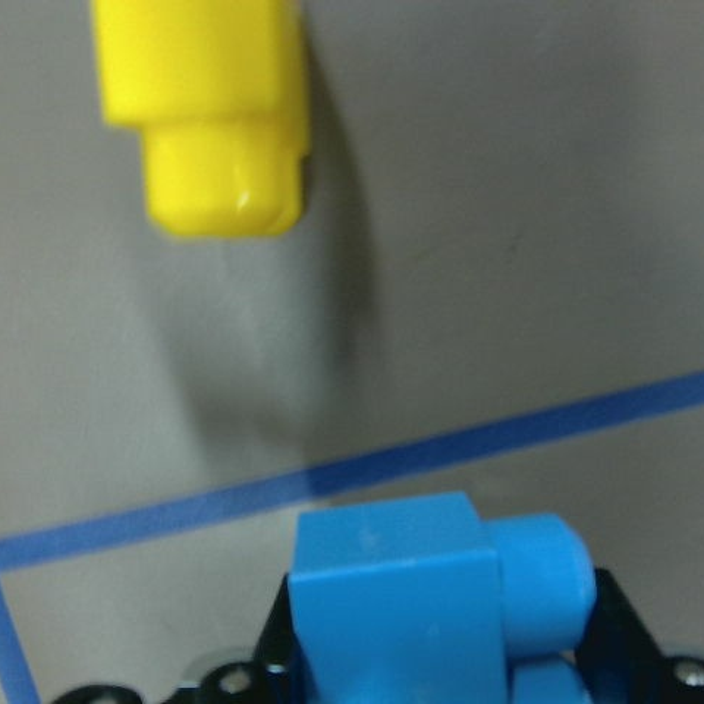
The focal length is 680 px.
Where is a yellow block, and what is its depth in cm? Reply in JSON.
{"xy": [204, 77], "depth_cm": 17.1}
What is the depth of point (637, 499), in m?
0.223
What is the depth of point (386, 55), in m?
0.201
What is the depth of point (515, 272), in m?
0.211
